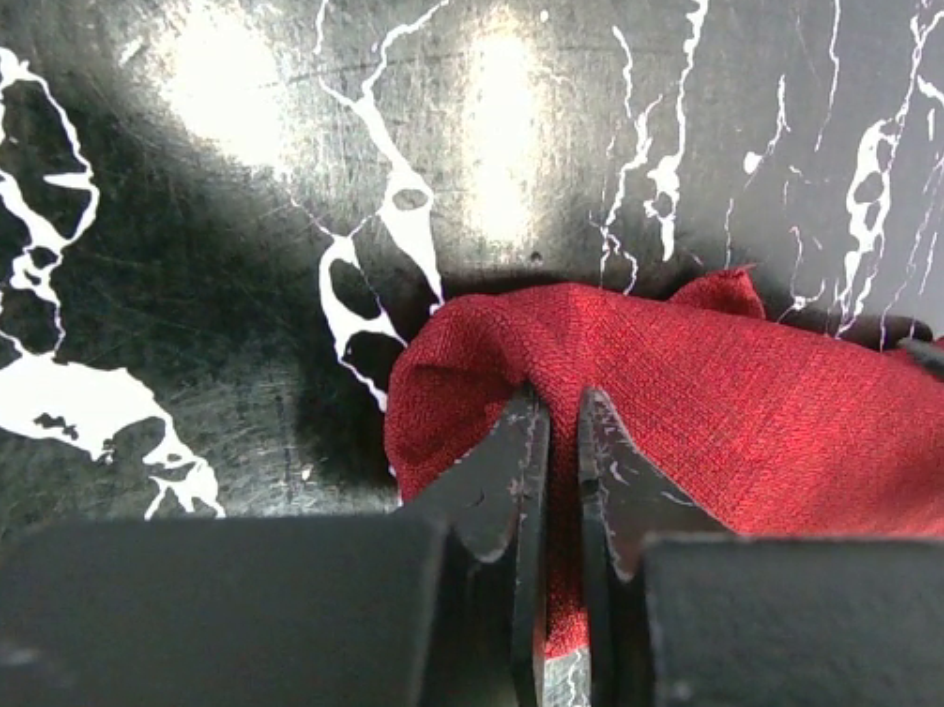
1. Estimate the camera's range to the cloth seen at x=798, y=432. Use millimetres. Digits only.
178
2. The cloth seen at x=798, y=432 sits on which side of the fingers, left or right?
right
